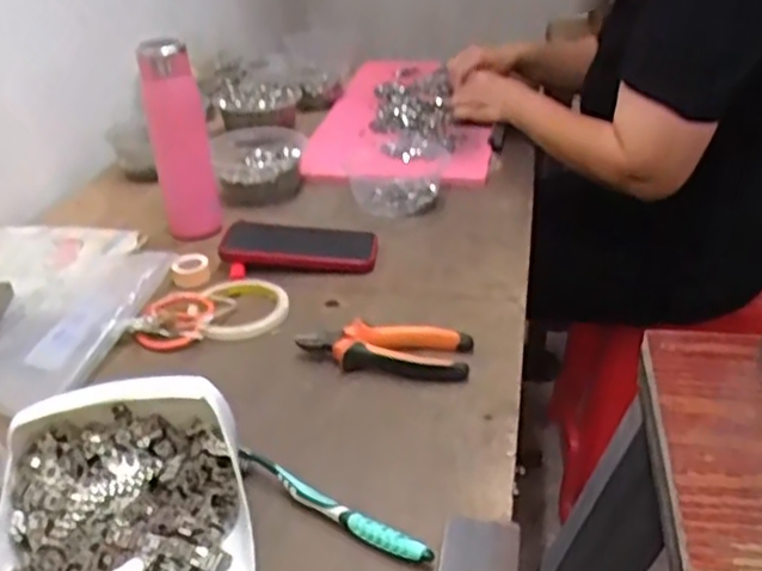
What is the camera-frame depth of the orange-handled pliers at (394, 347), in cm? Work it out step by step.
Edges: (295, 343), (467, 364)
Real size parallel to the image plane: about 15.1 cm
Size in pixels = sqrt((467 - 295)^2 + (364 - 343)^2) = 173 px
Focal length: about 790 px
Distance = focal length * real size / size in pixels = 790 * 15.1 / 173 = 69.0 cm
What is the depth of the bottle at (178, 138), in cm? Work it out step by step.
Edges: (158, 38), (199, 239)
Real size parallel to the image plane: about 23.1 cm
Size in pixels = sqrt((199 - 158)^2 + (239 - 38)^2) = 205 px
Distance = focal length * real size / size in pixels = 790 * 23.1 / 205 = 89.0 cm
